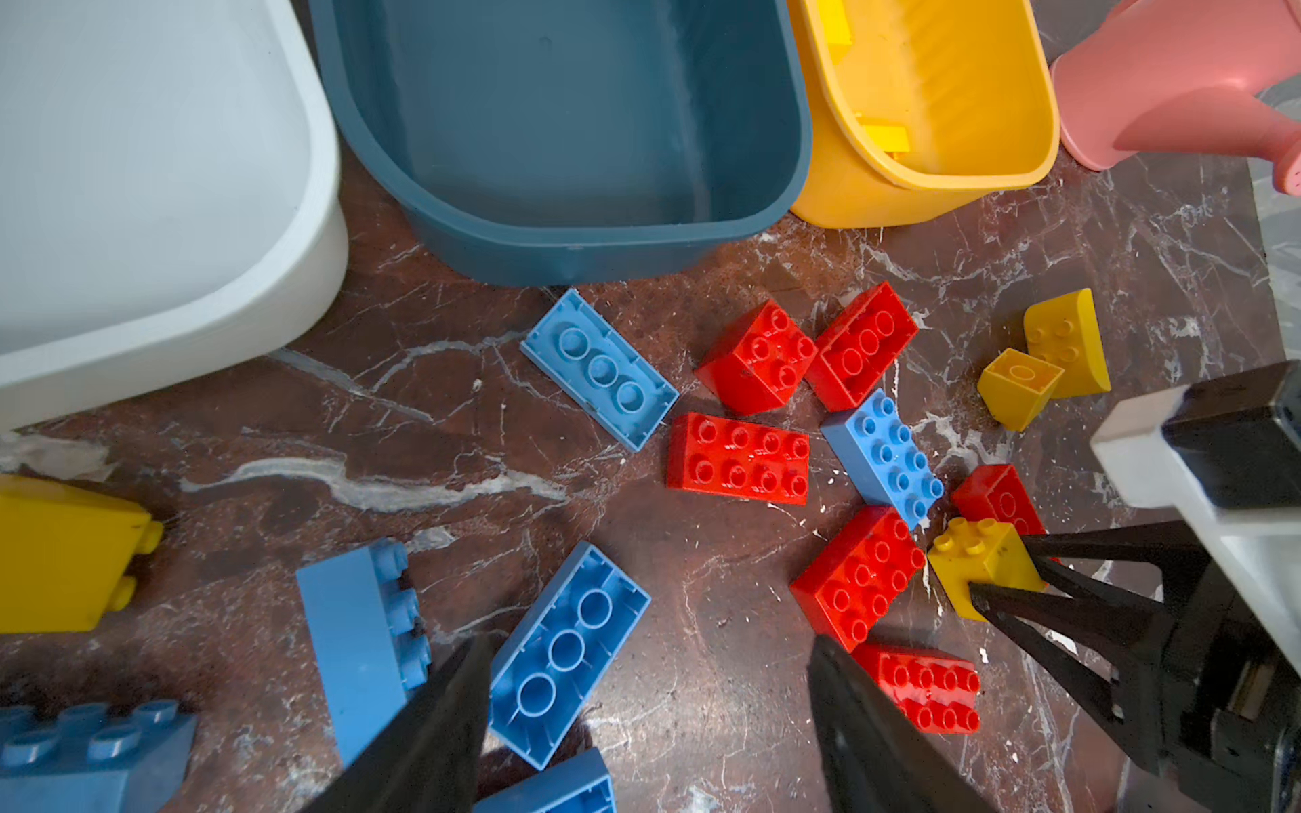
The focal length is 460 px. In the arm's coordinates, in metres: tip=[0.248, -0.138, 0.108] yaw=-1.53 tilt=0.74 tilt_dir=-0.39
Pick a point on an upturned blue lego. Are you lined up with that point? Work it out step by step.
Upturned blue lego: pixel (564, 648)
Spot straight below the gripper: (566, 594)
Offset right in the image ≈ 0.001 m
Offset up in the image ≈ -0.018 m
Image right, in the arm's axes = (cos(yaw), sin(yaw)) = (cos(-1.53), sin(-1.53)) = (0.041, -0.999)
Image up, in the arm's axes = (-sin(yaw), cos(yaw)) = (0.999, 0.041)
Move = offset right × image right + offset up × image up = 0.001 × (0.041, -0.999) + (-0.018) × (0.999, 0.041) = (-0.018, -0.002) m
New position = tip + move = (0.248, -0.138) + (-0.018, -0.002) = (0.230, -0.140) m
Length of the move = √((-0.018)² + (-0.002)²) = 0.018 m
Lined up (within 0.02 m)? 0.018 < 0.02, so yes
